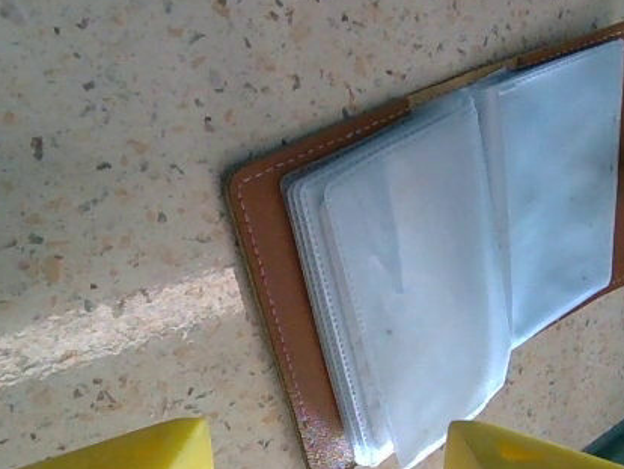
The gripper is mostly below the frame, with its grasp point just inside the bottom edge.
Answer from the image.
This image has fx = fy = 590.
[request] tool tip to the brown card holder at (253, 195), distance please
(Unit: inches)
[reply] 2.4 inches, roughly.
